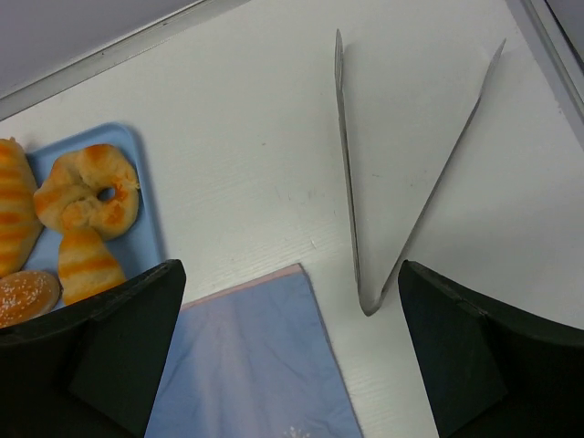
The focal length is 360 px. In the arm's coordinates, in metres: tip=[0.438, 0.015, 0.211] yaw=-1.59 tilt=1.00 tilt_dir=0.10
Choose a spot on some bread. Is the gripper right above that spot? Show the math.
Bread: at (89, 271)
Going straight down, the gripper lands at: (331, 266)
Error right in the image ≈ -0.224 m
Error up in the image ≈ -0.002 m
Image right, in the arm's axes = (cos(yaw), sin(yaw)) = (cos(-1.59), sin(-1.59)) = (-0.019, -1.000)
Image up, in the arm's axes = (-sin(yaw), cos(yaw)) = (1.000, -0.019)
Move = error right × image right + error up × image up = -0.224 × (-0.019, -1.000) + (-0.002) × (1.000, -0.019) = (0.002, 0.224) m
Target = tip + move = (0.438, 0.015) + (0.002, 0.224) = (0.440, 0.239) m
Distance to move = √(0.002² + 0.224²) = 0.224 m
Lined up (within 0.02 m)? 0.224 ≥ 0.02, so no
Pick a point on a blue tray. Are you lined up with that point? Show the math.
Blue tray: at (137, 248)
Going straight down, the gripper lands at: (331, 266)
Error right in the image ≈ -0.211 m
Error up in the image ≈ 0.021 m
Image right, in the arm's axes = (cos(yaw), sin(yaw)) = (cos(-1.59), sin(-1.59)) = (-0.019, -1.000)
Image up, in the arm's axes = (-sin(yaw), cos(yaw)) = (1.000, -0.019)
Move = error right × image right + error up × image up = -0.211 × (-0.019, -1.000) + 0.021 × (1.000, -0.019) = (0.025, 0.211) m
Target = tip + move = (0.438, 0.015) + (0.025, 0.211) = (0.463, 0.226) m
Distance to move = √(0.025² + 0.211²) = 0.212 m
Lined up (within 0.02 m)? 0.212 ≥ 0.02, so no
